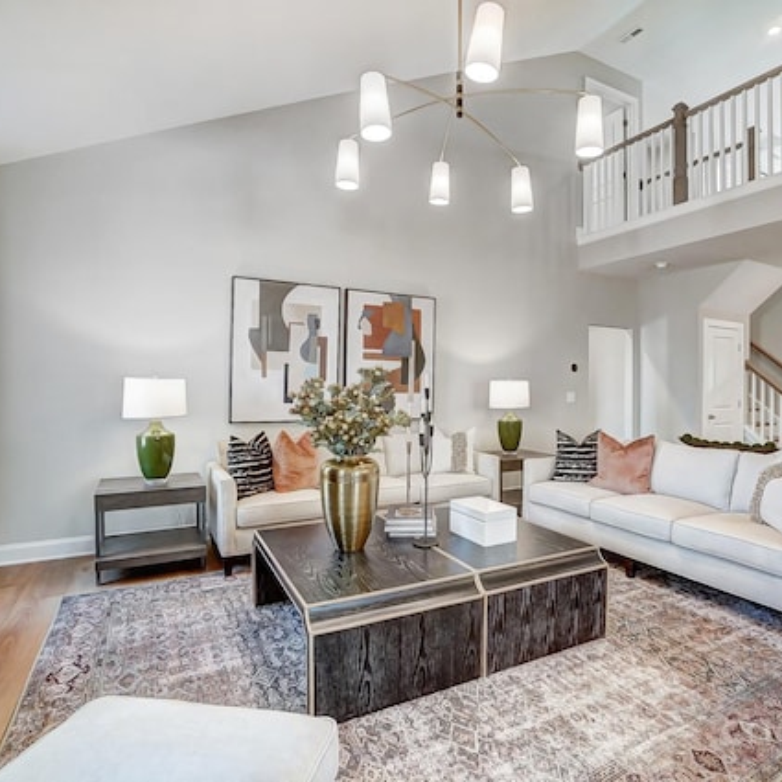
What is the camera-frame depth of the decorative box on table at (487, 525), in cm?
268.8
